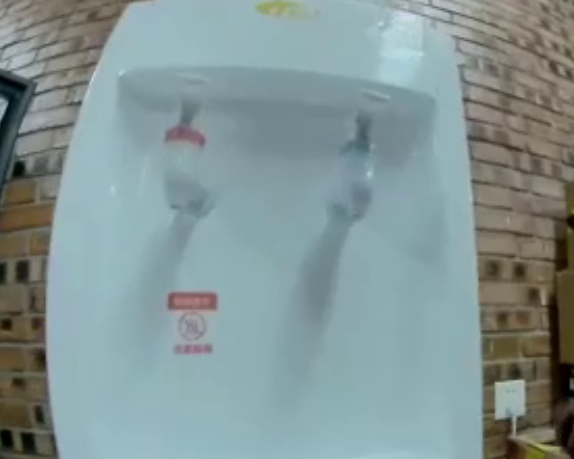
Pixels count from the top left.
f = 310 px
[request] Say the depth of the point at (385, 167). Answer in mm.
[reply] 250
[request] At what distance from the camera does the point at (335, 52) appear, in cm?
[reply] 24.4
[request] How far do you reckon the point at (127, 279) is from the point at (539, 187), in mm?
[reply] 877
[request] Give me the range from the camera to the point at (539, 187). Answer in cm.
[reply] 65.5
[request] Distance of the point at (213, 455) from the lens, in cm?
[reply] 18.4
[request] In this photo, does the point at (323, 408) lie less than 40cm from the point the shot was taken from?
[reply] Yes
